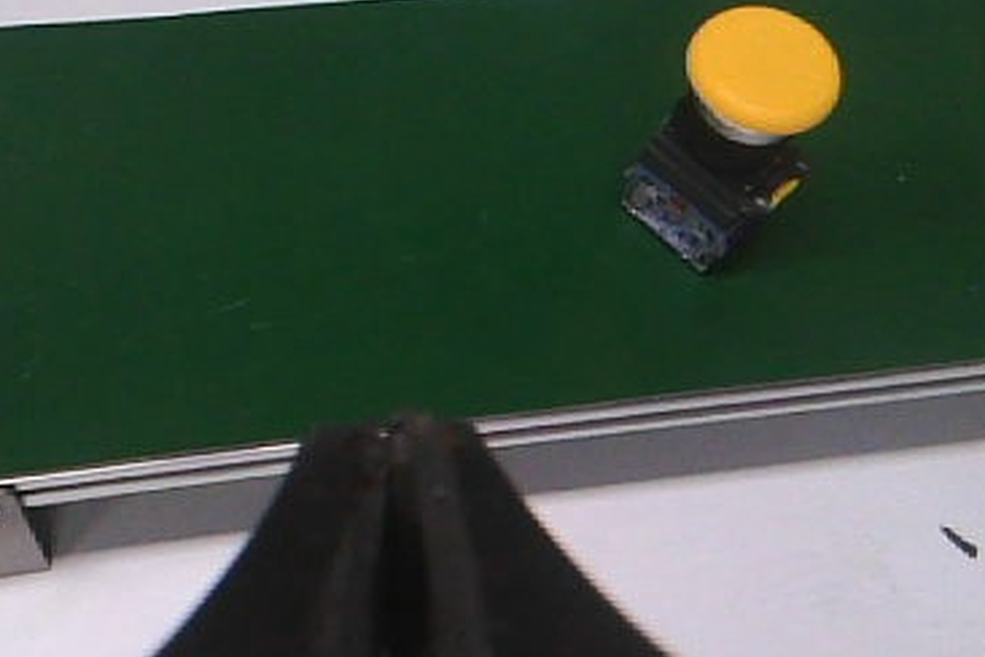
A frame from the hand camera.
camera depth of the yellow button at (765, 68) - 32.2 centimetres.
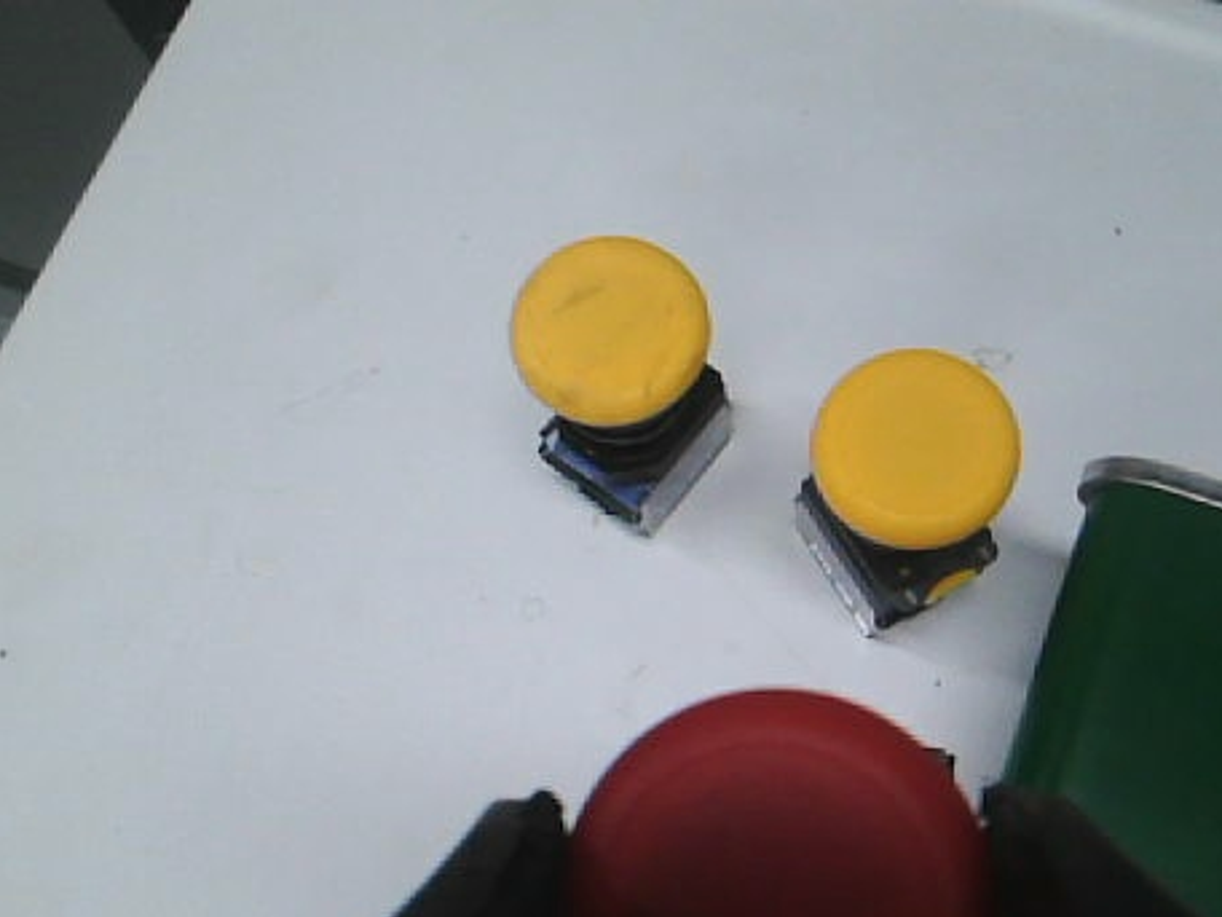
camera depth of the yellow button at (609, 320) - 24.6 centimetres.
